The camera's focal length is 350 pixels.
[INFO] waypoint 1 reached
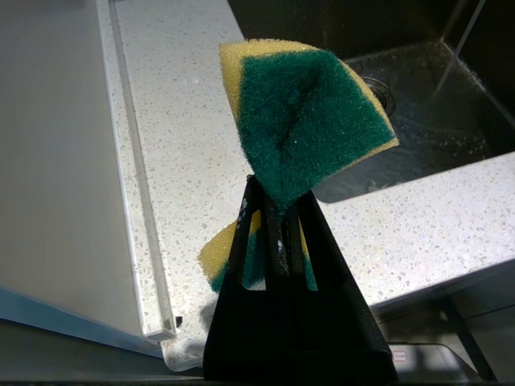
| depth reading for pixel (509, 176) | 351 mm. |
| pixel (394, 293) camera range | 300 mm. |
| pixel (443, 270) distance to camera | 309 mm. |
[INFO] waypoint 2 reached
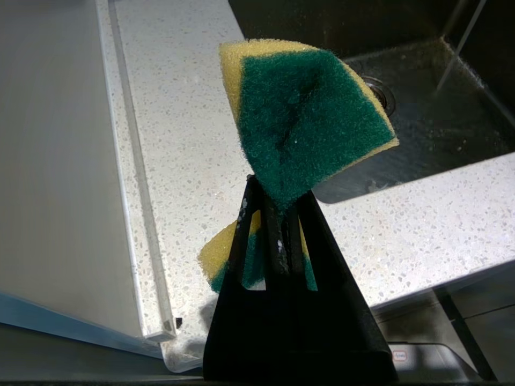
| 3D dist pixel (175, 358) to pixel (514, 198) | 345 mm. |
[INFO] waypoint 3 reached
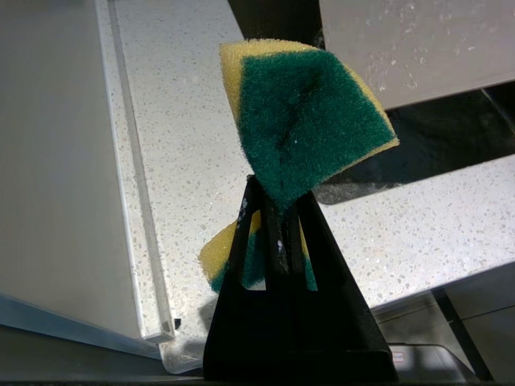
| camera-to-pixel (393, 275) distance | 307 mm. |
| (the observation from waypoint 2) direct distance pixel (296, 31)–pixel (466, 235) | 457 mm. |
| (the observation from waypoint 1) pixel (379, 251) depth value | 317 mm. |
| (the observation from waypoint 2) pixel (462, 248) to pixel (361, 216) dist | 92 mm. |
